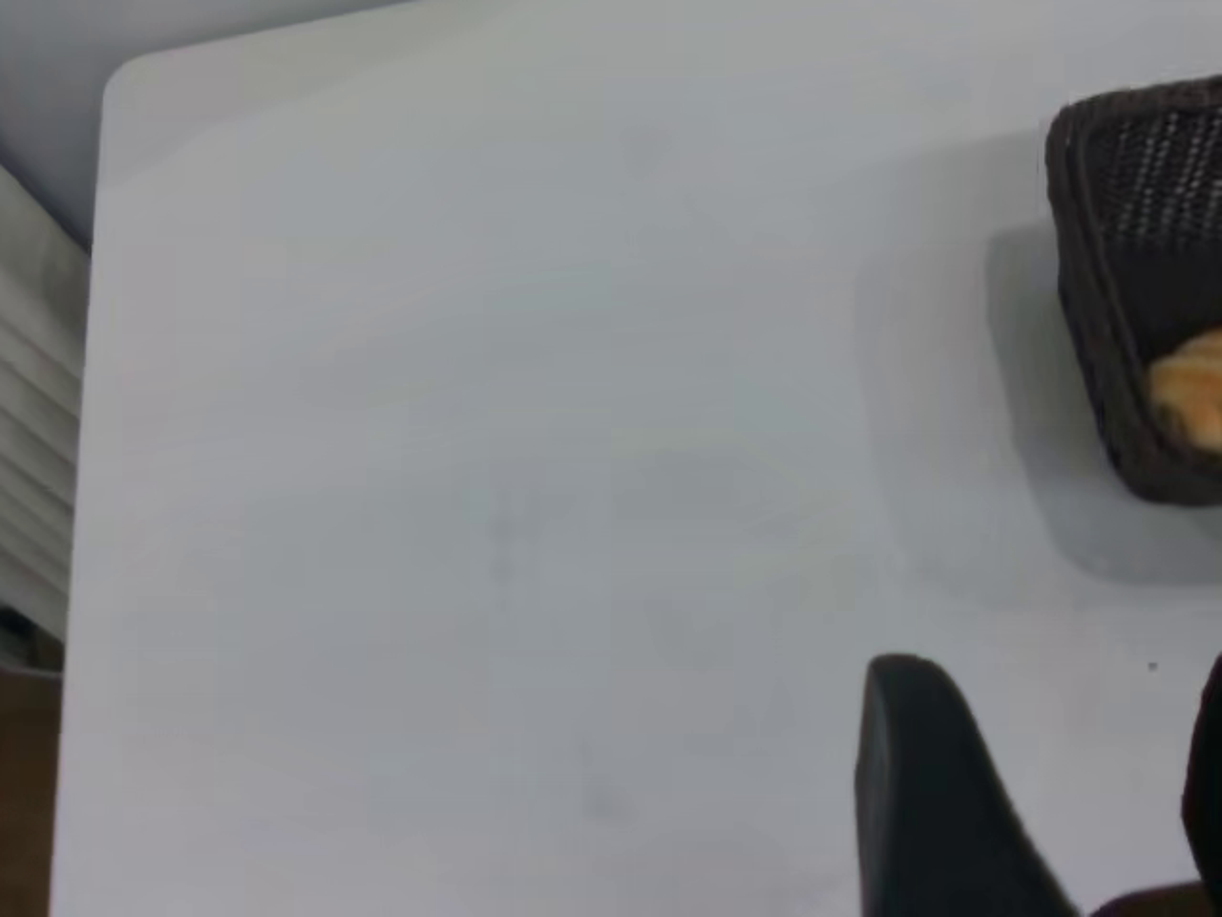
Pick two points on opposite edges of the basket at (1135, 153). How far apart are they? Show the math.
True size ≈ 17.9 cm
Opposite edges: (1134, 90), (1134, 493)
Size in the image = 493 − 90 = 403 px
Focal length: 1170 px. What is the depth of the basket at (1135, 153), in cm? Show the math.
Depth = focal length × true size ÷ size in the image = 1170 × 17.9 ÷ 403 = 52.0 cm
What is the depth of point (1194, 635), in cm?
51.6
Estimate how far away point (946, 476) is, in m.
0.559
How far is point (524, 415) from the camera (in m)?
0.595
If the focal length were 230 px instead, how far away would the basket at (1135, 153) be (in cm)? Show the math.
Depth = focal length × true size ÷ size in the image = 230 × 17.9 ÷ 403 = 10.2 cm
